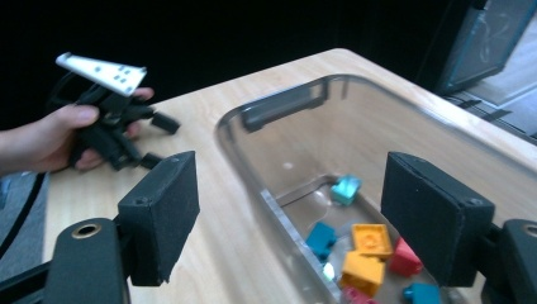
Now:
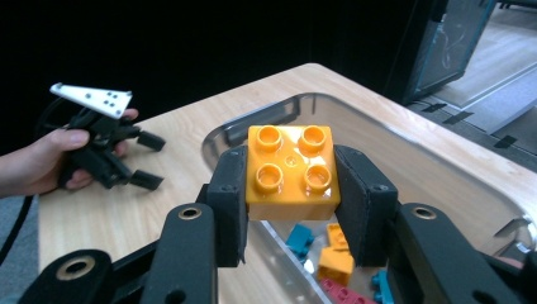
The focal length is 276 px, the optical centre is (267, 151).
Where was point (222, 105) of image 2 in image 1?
[241, 89]
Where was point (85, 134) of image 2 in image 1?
[94, 111]
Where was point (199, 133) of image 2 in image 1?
[215, 117]
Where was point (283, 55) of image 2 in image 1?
[307, 42]
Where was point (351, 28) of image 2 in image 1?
[382, 16]
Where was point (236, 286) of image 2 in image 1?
[246, 286]
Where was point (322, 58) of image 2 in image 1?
[349, 45]
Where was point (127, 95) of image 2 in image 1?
[140, 72]
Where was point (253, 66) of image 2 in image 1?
[276, 53]
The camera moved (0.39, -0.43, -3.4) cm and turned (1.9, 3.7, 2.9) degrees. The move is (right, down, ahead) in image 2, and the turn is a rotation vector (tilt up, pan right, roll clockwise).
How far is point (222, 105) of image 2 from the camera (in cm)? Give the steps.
Match in image 1: (241, 89)
Lens distortion: small
Without the rotation = (241, 89) rotated by (-1.9, -3.7, -2.9) degrees = (220, 100)
Parallax in y = 100 - 105 = -5 px, too small to triangulate
Estimated depth ≈ 54.8 cm
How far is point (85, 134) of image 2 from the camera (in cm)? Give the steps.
Match in image 1: (94, 111)
Lens distortion: small
Without the rotation = (94, 111) rotated by (-1.9, -3.7, -2.9) degrees = (67, 128)
Parallax in x = 67 - 85 = -18 px
Pixels from centre = 67 - 267 = -200 px
Depth = (focal length × move right - pixels from centre × move ahead) / parallax = (276 × 0.39 - (-200) × (-3.4)) / (-18) = (107.64 - 680) / (-18) = -572.36 / (-18) = 31.8 cm
